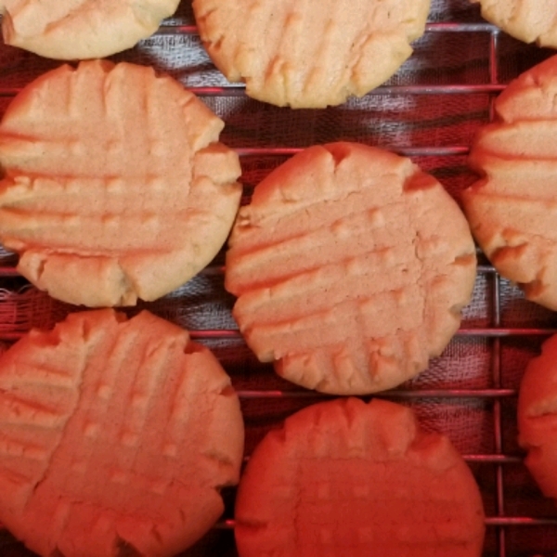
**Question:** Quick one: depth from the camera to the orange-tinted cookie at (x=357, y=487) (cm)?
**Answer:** roughly 31 centimeters

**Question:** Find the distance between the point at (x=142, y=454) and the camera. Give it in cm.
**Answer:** roughly 31 centimeters

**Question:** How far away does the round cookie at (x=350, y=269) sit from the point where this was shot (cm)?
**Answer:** roughly 32 centimeters

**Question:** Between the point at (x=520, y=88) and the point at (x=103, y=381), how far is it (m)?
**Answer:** roughly 0.14 meters

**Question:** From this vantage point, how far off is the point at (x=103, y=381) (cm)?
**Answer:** roughly 32 centimeters

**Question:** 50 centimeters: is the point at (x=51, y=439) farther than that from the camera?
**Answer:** no

